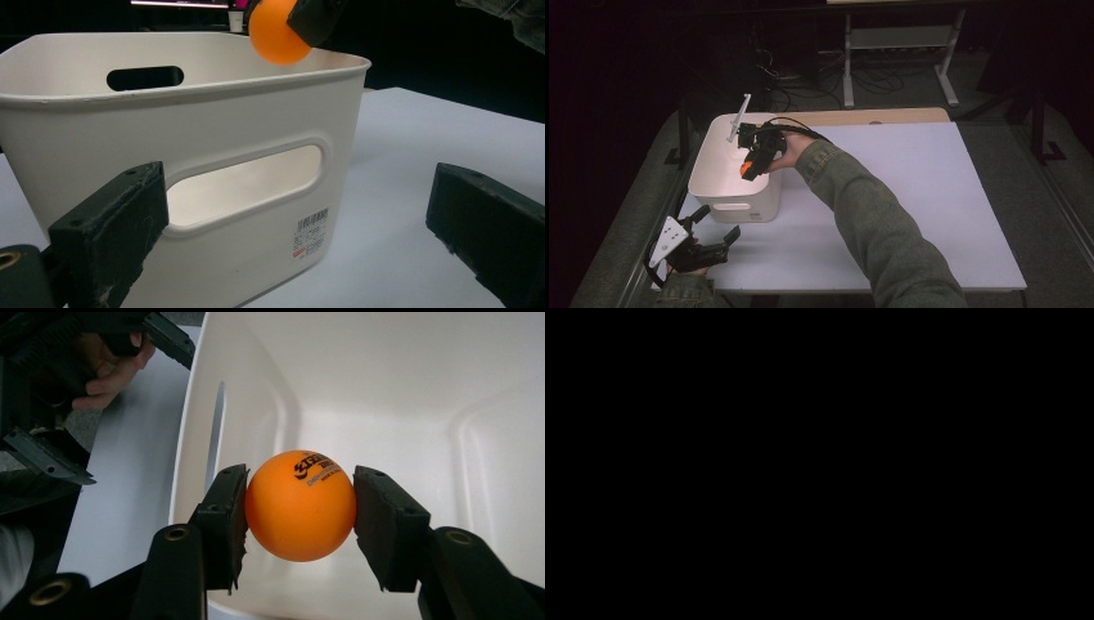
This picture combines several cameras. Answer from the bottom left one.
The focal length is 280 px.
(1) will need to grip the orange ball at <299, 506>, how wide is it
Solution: 0.032 meters
